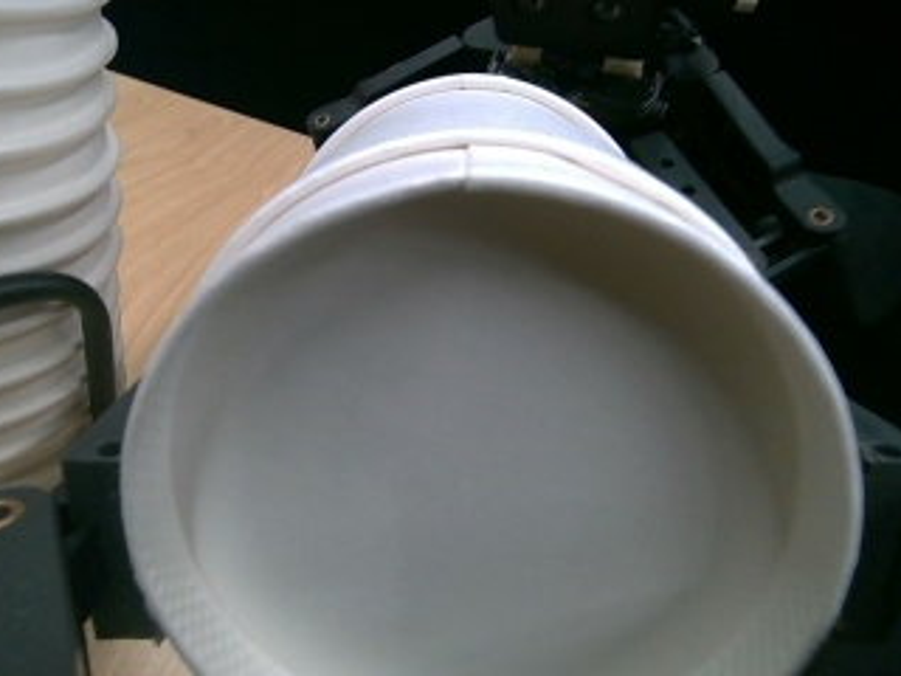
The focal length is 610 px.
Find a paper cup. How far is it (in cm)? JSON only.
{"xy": [491, 423], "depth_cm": 6.8}
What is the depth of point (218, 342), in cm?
6.3
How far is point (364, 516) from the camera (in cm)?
7.1
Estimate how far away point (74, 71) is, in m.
0.117
